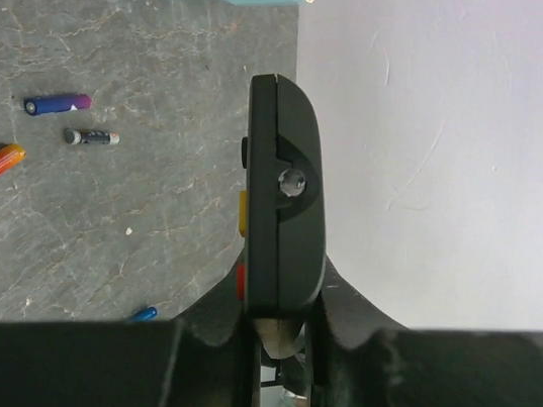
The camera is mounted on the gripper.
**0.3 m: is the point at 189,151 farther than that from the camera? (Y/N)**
Y

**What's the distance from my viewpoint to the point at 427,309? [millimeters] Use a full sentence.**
Measured from the camera, the point at 427,309 is 778 mm away.

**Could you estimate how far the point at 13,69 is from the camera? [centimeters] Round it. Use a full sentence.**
The distance from the camera to the point at 13,69 is 24 cm.

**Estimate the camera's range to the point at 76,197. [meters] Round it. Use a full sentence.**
The point at 76,197 is at a depth of 0.29 m.

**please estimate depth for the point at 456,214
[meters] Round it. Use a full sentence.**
The z-distance from the camera to the point at 456,214 is 0.72 m.

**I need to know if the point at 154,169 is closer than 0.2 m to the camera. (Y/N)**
N

